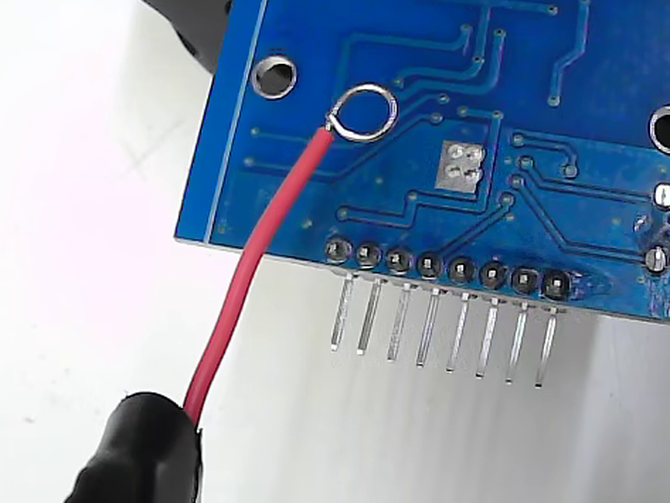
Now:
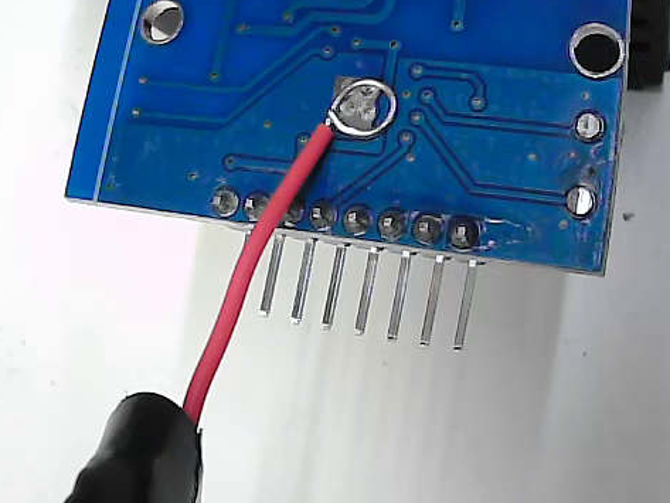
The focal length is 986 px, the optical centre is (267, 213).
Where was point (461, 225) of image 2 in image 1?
[556, 278]
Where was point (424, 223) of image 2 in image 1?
[523, 275]
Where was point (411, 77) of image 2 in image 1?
[512, 145]
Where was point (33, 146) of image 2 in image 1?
[82, 182]
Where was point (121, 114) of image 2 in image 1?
[233, 162]
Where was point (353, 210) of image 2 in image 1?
[459, 262]
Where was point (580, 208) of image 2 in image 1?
[656, 266]
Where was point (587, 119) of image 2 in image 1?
[663, 190]
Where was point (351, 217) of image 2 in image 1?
[459, 268]
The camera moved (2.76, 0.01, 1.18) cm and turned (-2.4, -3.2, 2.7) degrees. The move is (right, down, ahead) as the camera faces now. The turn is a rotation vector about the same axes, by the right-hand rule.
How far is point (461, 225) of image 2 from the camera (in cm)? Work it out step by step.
Match in image 1: (556, 278)
Lens distortion: too large to triangulate
Estimated depth: about 13.5 cm
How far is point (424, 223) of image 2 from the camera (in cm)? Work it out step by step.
Match in image 1: (523, 275)
Lens distortion: too large to triangulate
Estimated depth: about 13.7 cm
